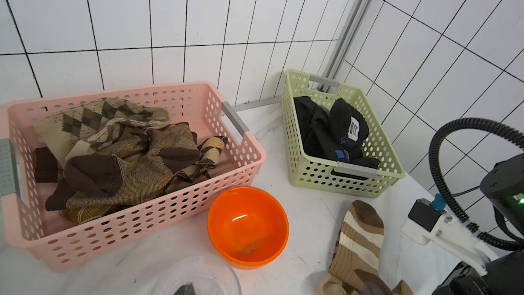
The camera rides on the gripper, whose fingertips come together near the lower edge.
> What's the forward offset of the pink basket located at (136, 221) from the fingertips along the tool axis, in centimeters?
17.5 centimeters.
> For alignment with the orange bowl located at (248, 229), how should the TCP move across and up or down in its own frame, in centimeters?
3.0 centimeters to the left, 18.1 centimeters down.
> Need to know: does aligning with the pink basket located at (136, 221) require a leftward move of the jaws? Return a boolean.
True
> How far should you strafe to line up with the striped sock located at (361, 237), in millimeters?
157 millimeters to the right.
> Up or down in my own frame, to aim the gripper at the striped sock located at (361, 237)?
Down.
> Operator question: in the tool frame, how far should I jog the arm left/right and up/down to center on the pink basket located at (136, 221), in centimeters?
15.9 centimeters to the left, 12.3 centimeters down.
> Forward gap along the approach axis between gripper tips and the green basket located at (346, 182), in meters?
0.340 meters.
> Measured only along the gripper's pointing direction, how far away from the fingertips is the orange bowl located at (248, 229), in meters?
0.225 meters.
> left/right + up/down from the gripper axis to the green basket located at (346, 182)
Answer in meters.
0.146 meters to the right, 0.179 meters down.
